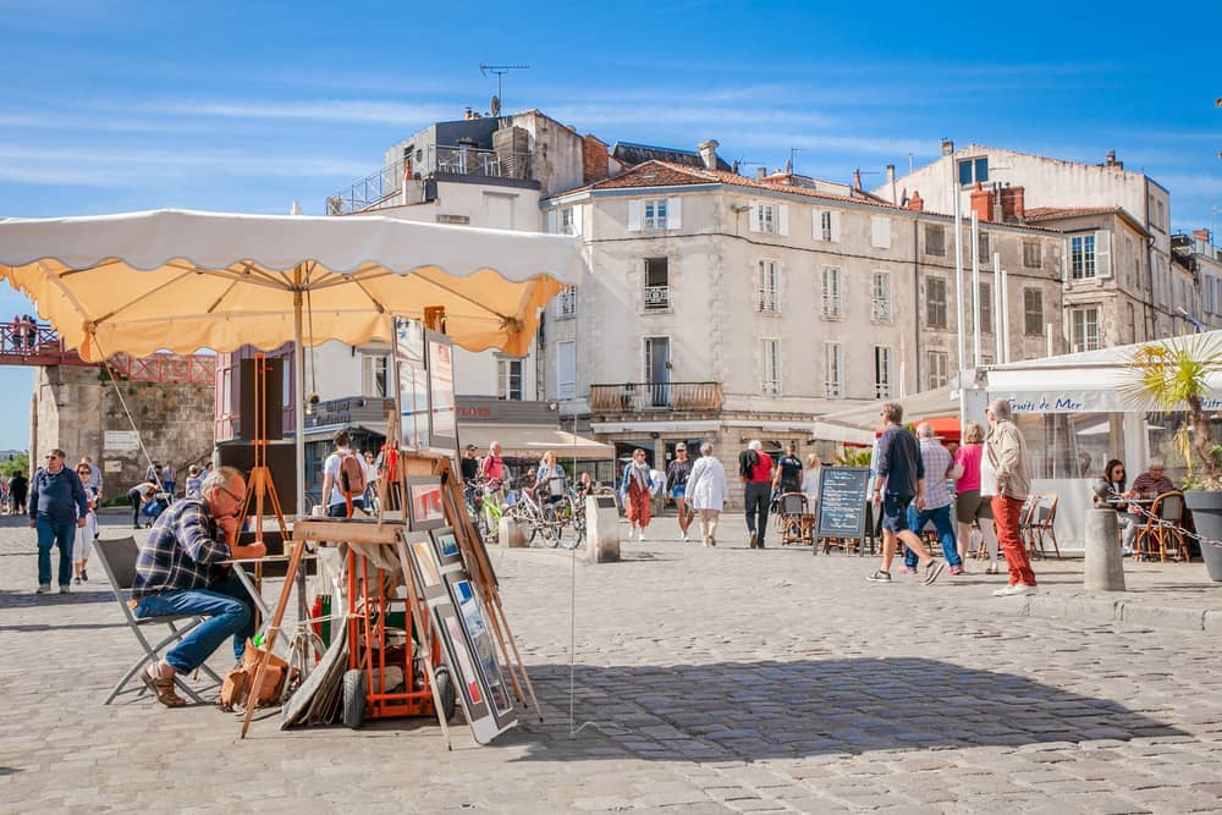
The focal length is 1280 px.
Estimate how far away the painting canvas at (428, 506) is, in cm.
580.9
